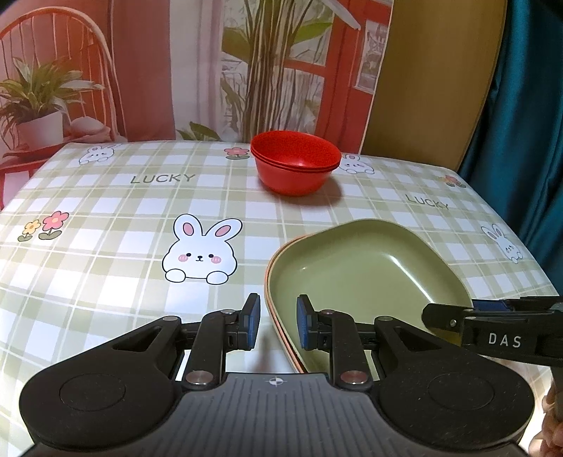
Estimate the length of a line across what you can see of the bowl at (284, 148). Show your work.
Physical span ≈ 11.0 cm
Edges: (250, 141), (340, 158)
Span in pixels = √((340 - 250)² + (158 - 141)²) = 92 px
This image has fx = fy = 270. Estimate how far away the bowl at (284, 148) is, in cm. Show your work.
Distance = focal length × physical span / span in pixels = 270 × 11.0 / 92 = 32.3 cm
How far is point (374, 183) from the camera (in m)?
0.381
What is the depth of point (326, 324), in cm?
10.1
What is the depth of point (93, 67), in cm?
31.1
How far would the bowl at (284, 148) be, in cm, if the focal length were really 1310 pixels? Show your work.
Distance = focal length × physical span / span in pixels = 1310 × 11.0 / 92 = 156.6 cm
